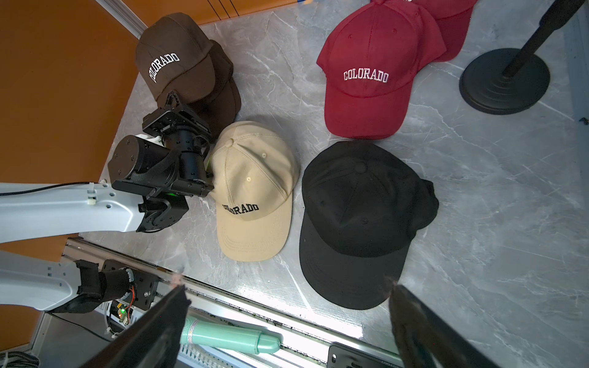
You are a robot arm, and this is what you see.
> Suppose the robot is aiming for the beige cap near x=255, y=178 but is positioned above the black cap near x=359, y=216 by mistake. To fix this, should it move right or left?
Left
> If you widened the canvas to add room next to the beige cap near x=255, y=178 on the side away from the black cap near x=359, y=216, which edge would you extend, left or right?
Left
